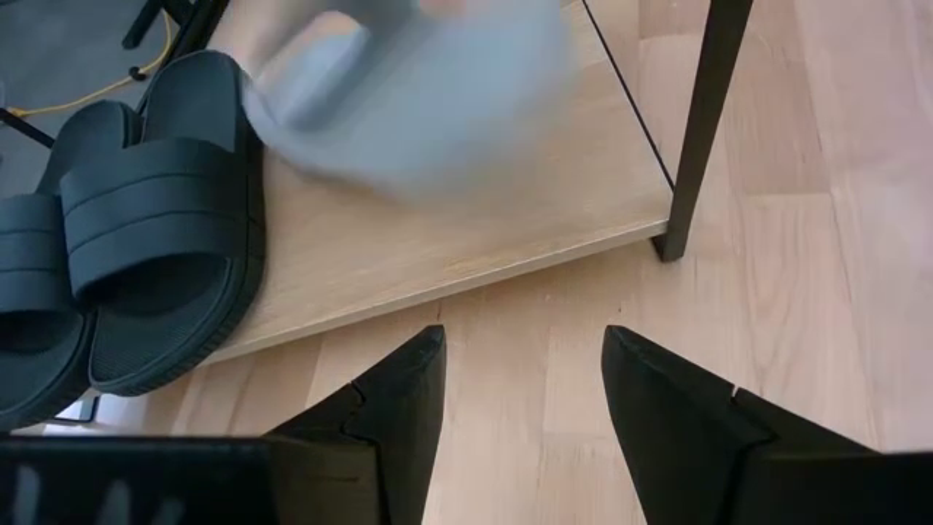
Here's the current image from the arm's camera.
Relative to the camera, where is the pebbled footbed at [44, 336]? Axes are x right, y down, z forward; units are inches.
(-9.2, 1.5, 10.1)

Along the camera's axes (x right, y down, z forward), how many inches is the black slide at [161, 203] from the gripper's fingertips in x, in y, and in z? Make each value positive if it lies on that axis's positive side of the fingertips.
(-6.8, -2.1, 5.3)

